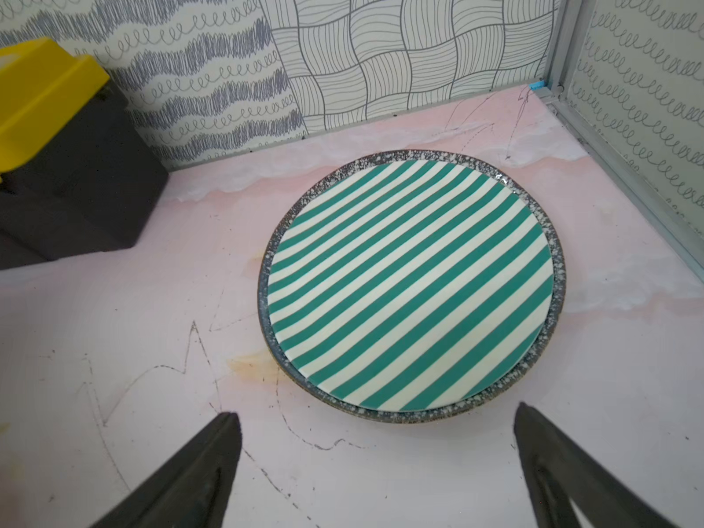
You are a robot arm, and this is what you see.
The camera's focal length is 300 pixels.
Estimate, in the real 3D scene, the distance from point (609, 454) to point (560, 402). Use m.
They're about 0.034 m apart.
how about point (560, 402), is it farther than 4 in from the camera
Yes
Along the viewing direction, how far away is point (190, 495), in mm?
About 77 mm.
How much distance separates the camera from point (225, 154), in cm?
It's 51.1 cm away.
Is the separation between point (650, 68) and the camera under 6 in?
No
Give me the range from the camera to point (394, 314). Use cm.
About 24.6 cm from the camera.
